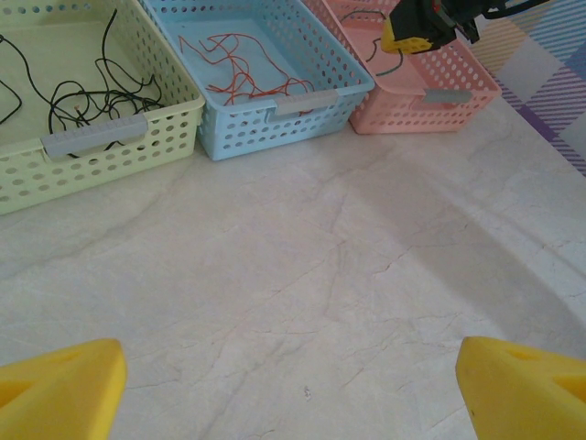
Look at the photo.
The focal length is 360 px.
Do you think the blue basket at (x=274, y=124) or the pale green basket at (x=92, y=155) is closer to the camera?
pale green basket
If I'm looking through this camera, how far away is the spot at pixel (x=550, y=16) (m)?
0.632
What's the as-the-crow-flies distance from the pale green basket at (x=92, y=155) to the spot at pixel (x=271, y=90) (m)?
0.261
